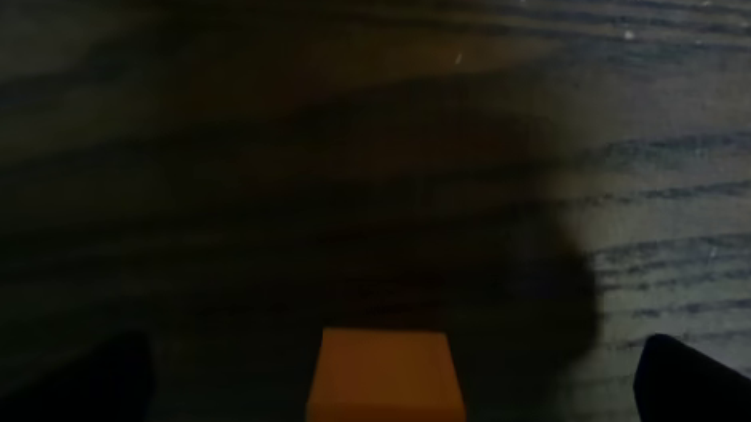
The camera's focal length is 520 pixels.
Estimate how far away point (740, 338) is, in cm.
10.9
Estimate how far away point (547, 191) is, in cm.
10.4
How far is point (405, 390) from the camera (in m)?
0.086
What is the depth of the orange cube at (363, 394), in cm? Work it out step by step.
Real size ≈ 2.5 cm
Endpoints: (310, 394), (460, 394)
Size in pixels = 460 − 310 = 150 px
Distance = focal length × real size / size in pixels = 520 × 2.5 / 150 = 8.7 cm
